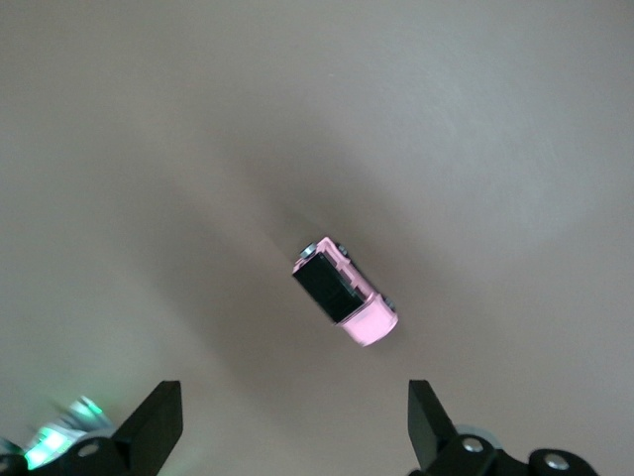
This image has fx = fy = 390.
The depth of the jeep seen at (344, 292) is 15 inches.
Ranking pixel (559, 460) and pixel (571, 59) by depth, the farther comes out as pixel (571, 59).
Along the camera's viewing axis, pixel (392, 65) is 15 inches out.
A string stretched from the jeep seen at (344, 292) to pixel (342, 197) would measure 4 inches.
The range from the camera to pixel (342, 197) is 16 inches.
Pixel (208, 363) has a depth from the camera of 20 inches.
